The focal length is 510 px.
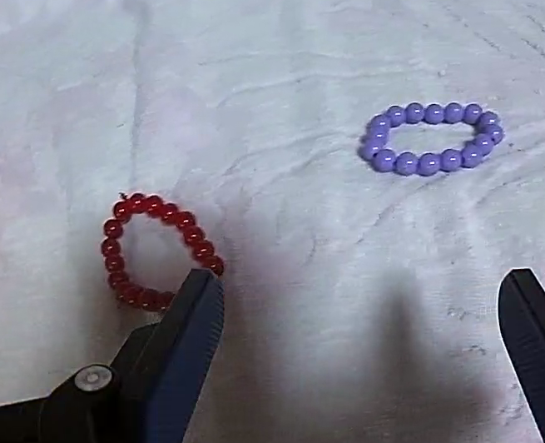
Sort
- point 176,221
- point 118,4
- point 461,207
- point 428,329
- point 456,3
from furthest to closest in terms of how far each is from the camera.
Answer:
1. point 118,4
2. point 456,3
3. point 176,221
4. point 461,207
5. point 428,329

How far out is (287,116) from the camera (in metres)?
0.250

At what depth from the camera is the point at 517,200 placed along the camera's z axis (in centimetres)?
19.1

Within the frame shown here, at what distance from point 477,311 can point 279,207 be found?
9.1cm

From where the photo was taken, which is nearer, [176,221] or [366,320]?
[366,320]

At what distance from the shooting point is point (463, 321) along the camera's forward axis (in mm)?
170

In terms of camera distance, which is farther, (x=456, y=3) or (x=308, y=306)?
(x=456, y=3)

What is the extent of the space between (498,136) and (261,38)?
0.524 feet

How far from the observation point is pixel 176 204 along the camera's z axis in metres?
0.232

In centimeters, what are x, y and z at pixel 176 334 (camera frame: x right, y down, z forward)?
(-1.9, 2.2, 9.8)

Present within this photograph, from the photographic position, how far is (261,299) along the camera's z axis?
0.640 feet

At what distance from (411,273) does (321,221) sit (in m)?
0.043

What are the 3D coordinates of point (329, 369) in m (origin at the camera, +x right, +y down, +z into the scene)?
(0.019, 0.052, 0.173)

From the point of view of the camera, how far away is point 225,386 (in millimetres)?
178

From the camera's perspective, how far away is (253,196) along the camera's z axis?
224mm

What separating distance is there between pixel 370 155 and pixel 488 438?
0.128 m

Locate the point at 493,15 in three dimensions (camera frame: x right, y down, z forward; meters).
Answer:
(0.131, -0.122, 0.267)

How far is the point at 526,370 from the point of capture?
0.093 meters

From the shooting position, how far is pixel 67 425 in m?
0.073

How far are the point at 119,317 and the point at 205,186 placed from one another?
72 mm

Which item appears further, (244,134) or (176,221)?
(244,134)

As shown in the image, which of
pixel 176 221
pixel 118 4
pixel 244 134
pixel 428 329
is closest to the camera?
pixel 428 329

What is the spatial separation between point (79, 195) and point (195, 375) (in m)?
0.178
